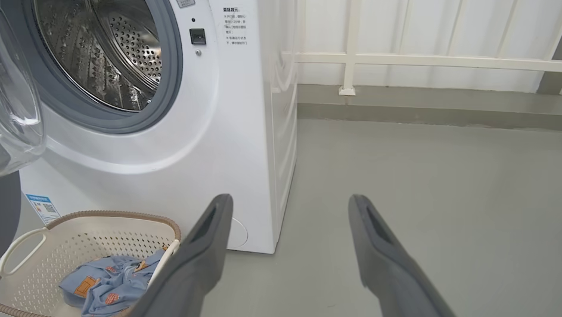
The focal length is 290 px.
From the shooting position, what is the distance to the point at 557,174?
33.03 inches

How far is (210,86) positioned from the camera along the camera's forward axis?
440 mm

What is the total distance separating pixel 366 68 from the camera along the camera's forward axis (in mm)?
1280

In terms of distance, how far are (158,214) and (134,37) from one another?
420mm

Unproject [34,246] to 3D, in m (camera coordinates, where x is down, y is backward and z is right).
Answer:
(0.160, -0.519, -0.446)

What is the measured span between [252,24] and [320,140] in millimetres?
723

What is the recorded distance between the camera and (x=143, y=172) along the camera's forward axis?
0.541 m

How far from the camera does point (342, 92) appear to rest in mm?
1212

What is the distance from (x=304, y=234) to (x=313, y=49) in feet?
2.569

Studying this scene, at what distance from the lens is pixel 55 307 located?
0.533 meters

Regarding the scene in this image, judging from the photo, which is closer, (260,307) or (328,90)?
(260,307)

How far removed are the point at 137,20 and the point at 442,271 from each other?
0.861 metres

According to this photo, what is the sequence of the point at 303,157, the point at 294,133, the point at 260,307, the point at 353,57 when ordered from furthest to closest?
the point at 353,57 → the point at 303,157 → the point at 294,133 → the point at 260,307

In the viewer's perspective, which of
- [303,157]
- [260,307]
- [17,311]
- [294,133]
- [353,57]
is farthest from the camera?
[353,57]

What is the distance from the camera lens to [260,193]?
52.3cm

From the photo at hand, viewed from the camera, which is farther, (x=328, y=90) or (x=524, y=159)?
(x=328, y=90)

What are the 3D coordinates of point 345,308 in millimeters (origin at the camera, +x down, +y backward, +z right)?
(270, -533, 116)

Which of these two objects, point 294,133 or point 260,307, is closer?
point 260,307

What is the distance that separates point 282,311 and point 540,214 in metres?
0.675

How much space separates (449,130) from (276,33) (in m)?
0.899

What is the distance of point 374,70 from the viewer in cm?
127.7

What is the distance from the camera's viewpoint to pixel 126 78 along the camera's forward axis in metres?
0.657

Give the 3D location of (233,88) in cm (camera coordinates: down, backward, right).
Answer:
(-10.0, -42.1, -6.8)
